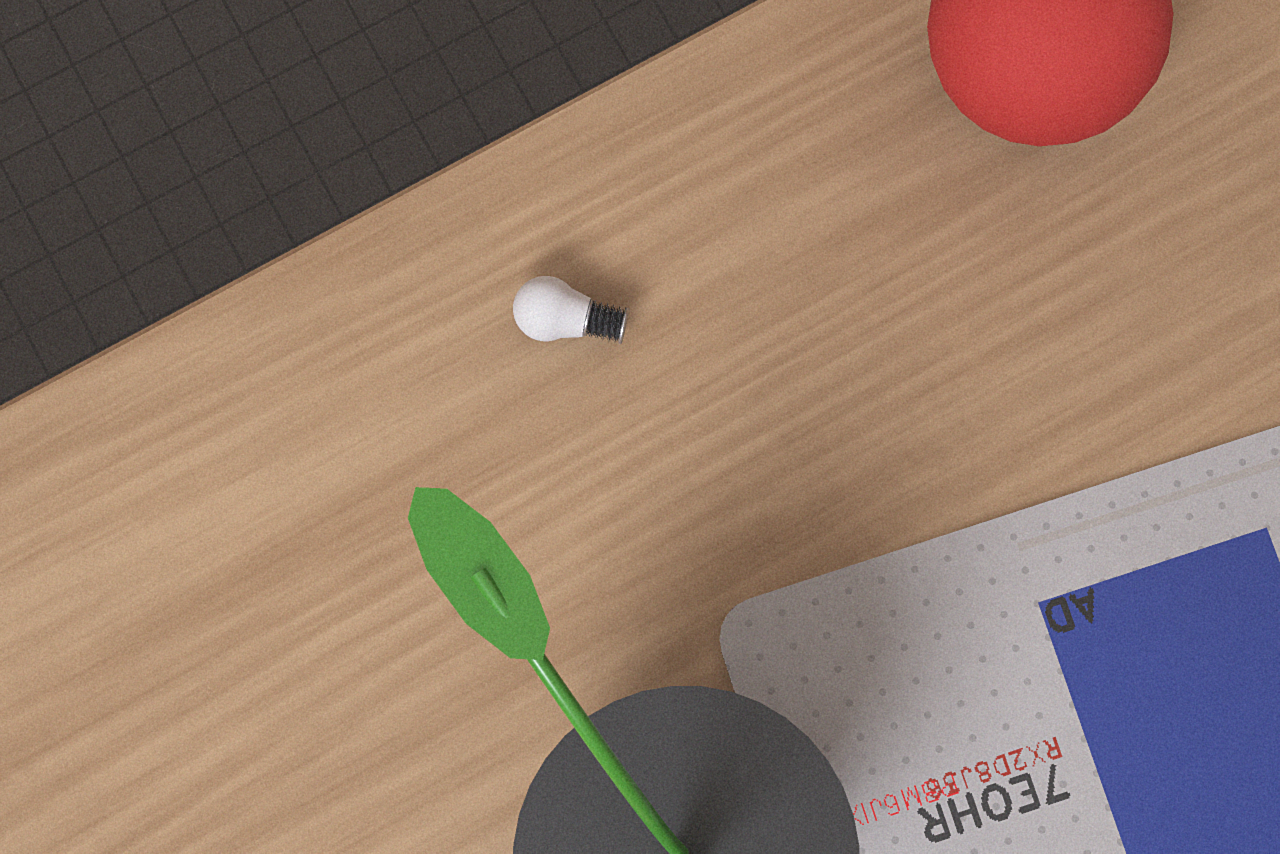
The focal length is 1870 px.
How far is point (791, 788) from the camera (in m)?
0.48
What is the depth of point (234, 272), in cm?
140.2
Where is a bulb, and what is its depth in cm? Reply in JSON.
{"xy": [564, 312], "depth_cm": 55.8}
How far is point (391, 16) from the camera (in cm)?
143.0
